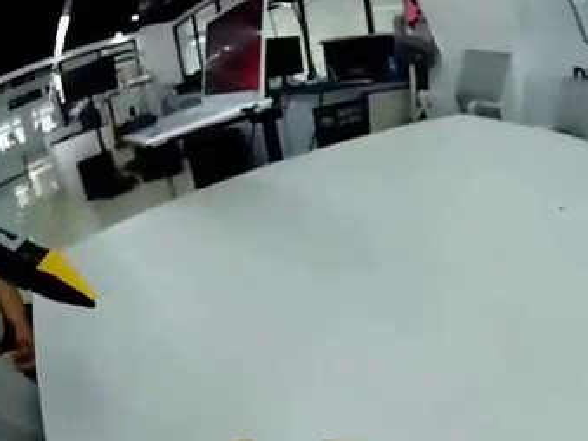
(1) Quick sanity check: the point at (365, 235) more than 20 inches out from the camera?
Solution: No.
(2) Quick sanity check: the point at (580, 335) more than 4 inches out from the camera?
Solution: Yes.
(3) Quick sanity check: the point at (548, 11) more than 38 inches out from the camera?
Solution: Yes.
